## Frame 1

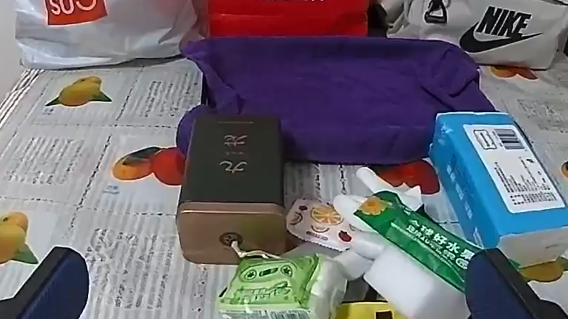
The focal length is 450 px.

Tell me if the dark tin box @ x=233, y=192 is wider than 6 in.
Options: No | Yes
No
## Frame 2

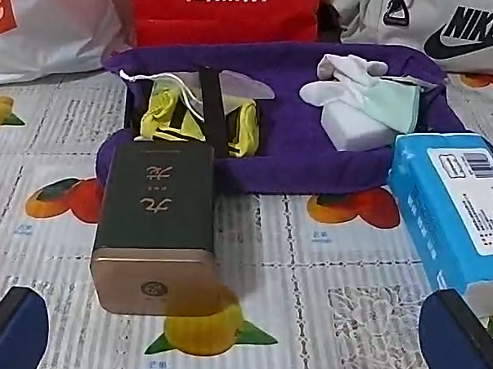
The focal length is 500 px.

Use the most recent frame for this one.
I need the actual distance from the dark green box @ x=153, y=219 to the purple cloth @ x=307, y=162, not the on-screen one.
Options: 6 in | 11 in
6 in
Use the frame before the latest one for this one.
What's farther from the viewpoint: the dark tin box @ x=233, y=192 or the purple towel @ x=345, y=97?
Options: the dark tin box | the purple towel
the purple towel
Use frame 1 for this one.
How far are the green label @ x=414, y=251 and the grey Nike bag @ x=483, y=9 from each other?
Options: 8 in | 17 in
17 in
